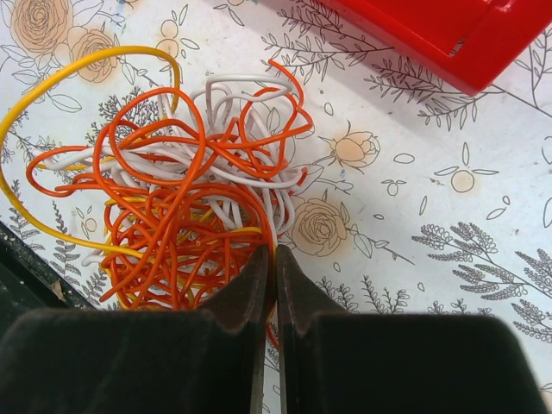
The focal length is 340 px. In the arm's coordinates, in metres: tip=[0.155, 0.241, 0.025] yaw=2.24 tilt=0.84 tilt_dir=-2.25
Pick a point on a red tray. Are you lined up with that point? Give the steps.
Red tray: pixel (467, 40)
Spot straight below the gripper: (280, 249)
Offset right in the image ≈ 0.069 m
Offset up in the image ≈ 0.074 m
Image right, in the arm's axes = (cos(yaw), sin(yaw)) = (cos(2.24), sin(2.24)) = (-0.620, 0.784)
Image up, in the arm's axes = (-sin(yaw), cos(yaw)) = (-0.784, -0.620)
Move = offset right * image right + offset up * image up = 0.069 * (-0.620, 0.784) + 0.074 * (-0.784, -0.620) = (-0.101, 0.008) m
New position = tip + move = (0.155, 0.241) + (-0.101, 0.008) = (0.054, 0.249) m
Distance to move = sqrt((-0.101)^2 + 0.008^2) = 0.101 m
Lined up (within 0.02 m)? 0.101 >= 0.02, so no
